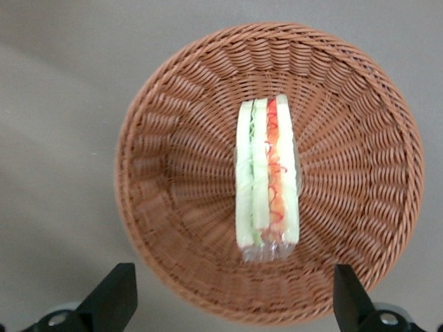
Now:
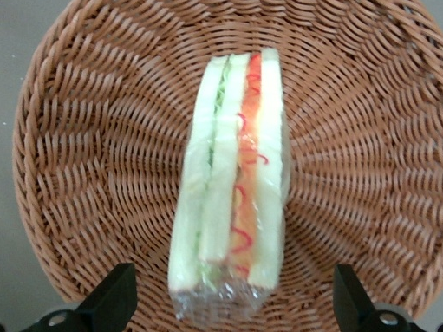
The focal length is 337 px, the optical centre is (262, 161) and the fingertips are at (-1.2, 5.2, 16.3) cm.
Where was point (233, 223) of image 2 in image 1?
[270, 208]
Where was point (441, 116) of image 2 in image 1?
[395, 133]
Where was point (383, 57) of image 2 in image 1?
[356, 95]
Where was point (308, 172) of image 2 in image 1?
[311, 174]
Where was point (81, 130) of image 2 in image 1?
[154, 156]
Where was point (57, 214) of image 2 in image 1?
[142, 214]
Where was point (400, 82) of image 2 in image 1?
[369, 111]
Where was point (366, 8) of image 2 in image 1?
[342, 67]
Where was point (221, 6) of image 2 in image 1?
[245, 66]
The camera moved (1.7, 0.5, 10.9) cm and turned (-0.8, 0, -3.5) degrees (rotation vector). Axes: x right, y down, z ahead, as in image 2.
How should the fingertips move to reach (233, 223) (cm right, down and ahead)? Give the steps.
Same point in image 1: (270, 208)
Lens distortion: small
Without the rotation = (270, 208) rotated by (0.8, 0, 3.5) degrees = (267, 204)
Disparity in x = 267 - 233 = 34 px
Pixels from centre = 267 - 262 = 5 px
Depth = (focal length · move right - pixels from centre · move ahead) / disparity = (337 · 1.7 - 5 · 10.9) / 34 = (572.9 - 54.5) / 34 = 518.4 / 34 = 15.2 cm
Right of the camera = (x - centre x) · depth / focal length = (233 - 262) · 15.2 / 337 = -1.3 cm
Down from the camera = (y - centre y) · depth / focal length = (223 - 161) · 15.2 / 337 = 2.8 cm
From the fingertips = (right, down, depth) - fingertips = (-1.3, 2.8, 15.2) - (-1.2, 5.2, 16.3) = (-0.1, -2.4, -1.1) cm
Would the fingertips close on that exact spot? no
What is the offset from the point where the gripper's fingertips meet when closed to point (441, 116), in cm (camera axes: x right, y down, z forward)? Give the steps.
Same point in image 1: (395, 133)
Lens distortion: small
Without the rotation = (395, 133) rotated by (0.8, 0, 3.5) degrees = (397, 136)
Disparity in x = 397 - 441 = -44 px
Pixels from centre = 397 - 262 = 135 px
Depth = (focal length · move right - pixels from centre · move ahead) / disparity = (337 · 1.7 - 135 · 10.9) / (-44) = (572.9 - 1471.5) / (-44) = -898.6 / (-44) = 20.4 cm
Right of the camera = (x - centre x) · depth / focal length = (441 - 262) · 20.4 / 337 = 10.8 cm
Down from the camera = (y - centre y) · depth / focal length = (116 - 161) · 20.4 / 337 = -2.7 cm
From the fingertips = (right, down, depth) - fingertips = (10.8, -2.7, 20.4) - (-1.2, 5.2, 16.3) = (12.0, -7.9, 4.1) cm
Would the fingertips close on that exact spot? no
